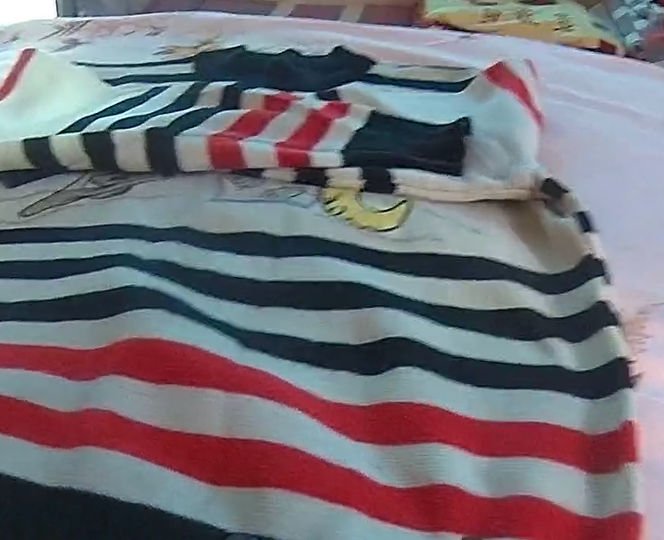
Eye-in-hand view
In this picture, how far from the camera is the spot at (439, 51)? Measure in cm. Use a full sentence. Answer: In camera coordinates, the spot at (439, 51) has a depth of 62.2 centimetres.
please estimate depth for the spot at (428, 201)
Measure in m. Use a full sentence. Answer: The spot at (428, 201) lies at roughly 0.374 metres from the camera.
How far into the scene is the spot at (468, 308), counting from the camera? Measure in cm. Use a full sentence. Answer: The spot at (468, 308) has a depth from the camera of 29.9 centimetres.
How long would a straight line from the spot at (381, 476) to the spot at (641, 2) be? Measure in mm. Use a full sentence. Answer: The distance separating the spot at (381, 476) and the spot at (641, 2) is roughly 1677 millimetres.
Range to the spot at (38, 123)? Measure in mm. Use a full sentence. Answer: The distance between the lens and the spot at (38, 123) is 459 millimetres.
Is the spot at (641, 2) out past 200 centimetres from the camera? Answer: No.
